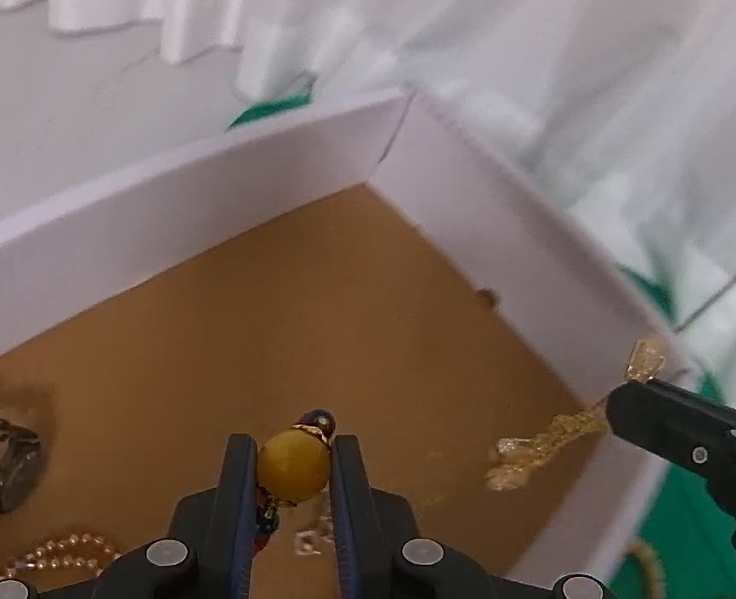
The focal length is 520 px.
> depth of the spot at pixel 545,107
about 428 millimeters
> Depth reading at the white box at 90,207?
about 232 millimeters
> Determine whether the large yellow bead at 291,470 is positioned farther from the camera than the spot at pixel 439,38. Write 1 for yes and 0 for no.
0
> Using depth, how far is the spot at pixel 439,38 from the spot at pixel 545,107?
about 110 millimeters
> Find the distance between the spot at pixel 209,80 and the camera.
about 503 millimeters
